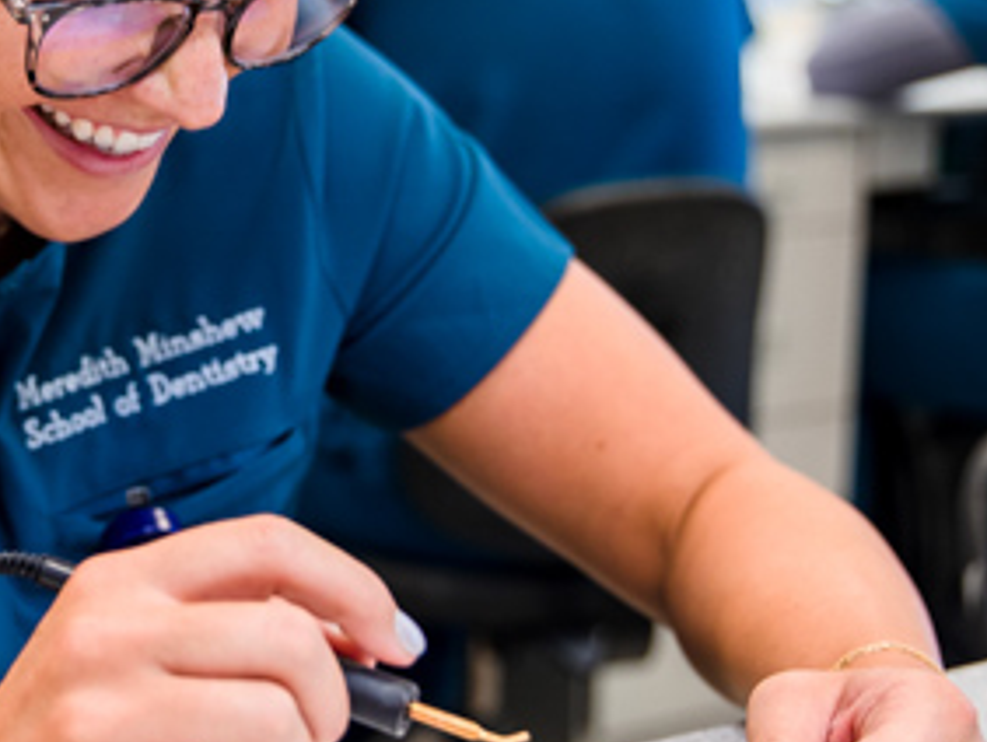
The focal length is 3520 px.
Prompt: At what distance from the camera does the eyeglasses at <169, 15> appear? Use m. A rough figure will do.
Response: 1.19 m

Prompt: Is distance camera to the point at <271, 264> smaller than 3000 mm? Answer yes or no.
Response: yes

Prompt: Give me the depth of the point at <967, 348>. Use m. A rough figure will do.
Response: 3.27 m

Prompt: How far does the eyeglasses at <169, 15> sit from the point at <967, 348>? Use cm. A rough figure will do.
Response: 224 cm

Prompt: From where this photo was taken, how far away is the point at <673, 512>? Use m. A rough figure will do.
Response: 1.42 m

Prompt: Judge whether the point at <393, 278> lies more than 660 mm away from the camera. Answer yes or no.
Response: yes

